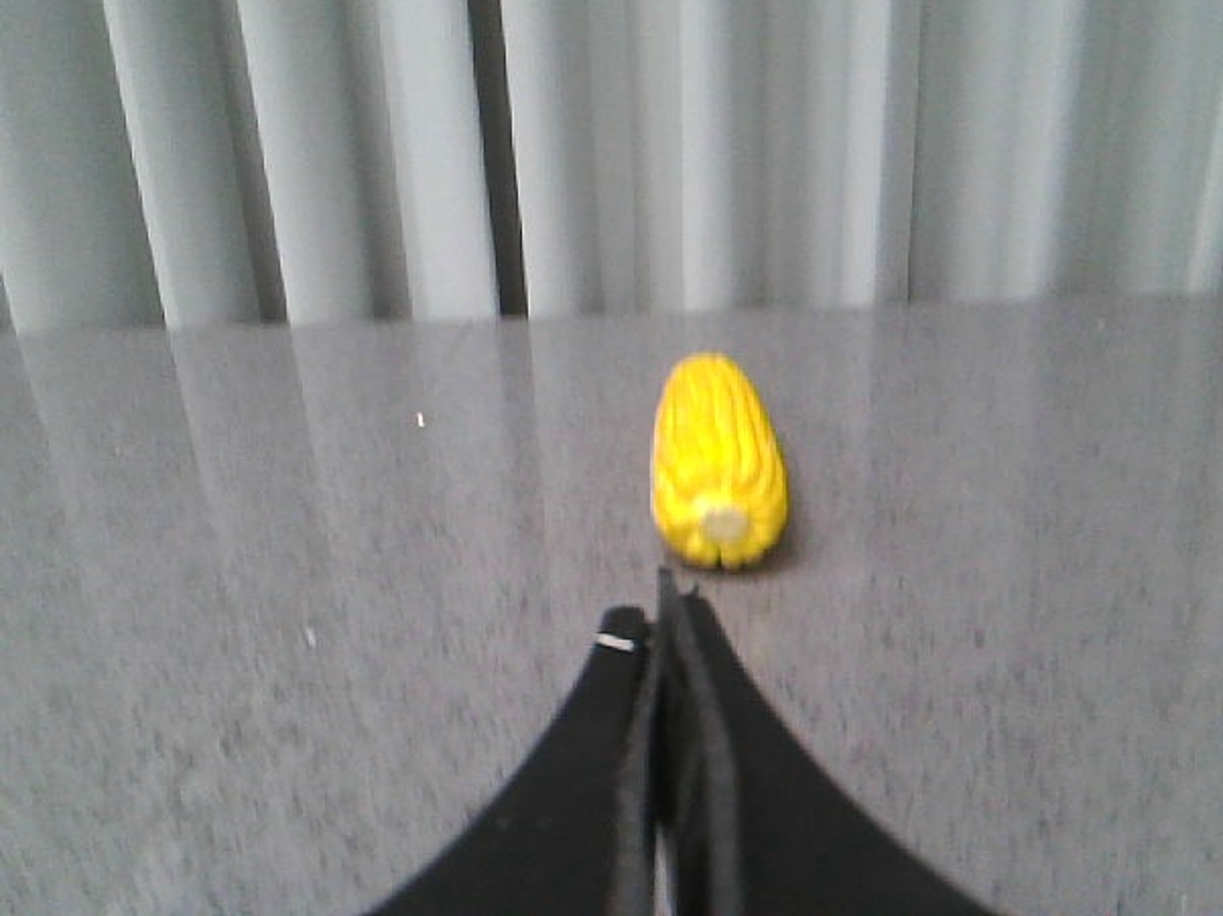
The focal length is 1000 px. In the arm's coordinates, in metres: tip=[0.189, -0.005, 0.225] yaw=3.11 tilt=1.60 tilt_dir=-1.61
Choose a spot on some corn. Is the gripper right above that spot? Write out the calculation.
Corn: at (716, 468)
Where the gripper would land: below the picture
Gap right in the picture ≈ 0.016 m
Gap up in the picture ≈ 0.233 m
Picture right, in the arm's axes = (cos(yaw), sin(yaw)) = (cos(3.11), sin(3.11)) = (-1.000, 0.032)
Picture up, in the arm's axes = (-sin(yaw), cos(yaw)) = (-0.032, -1.000)
Move = gap right * picture right + gap up * picture up = 0.016 * (-1.000, 0.032) + 0.233 * (-0.032, -1.000) = (-0.023, -0.232) m
New position = tip + move = (0.189, -0.005) + (-0.023, -0.232) = (0.166, -0.237) m
Distance to move = sqrt((-0.023)^2 + (-0.232)^2) = 0.233 m
Lined up (within 0.02 m)? 0.233 >= 0.02, so no
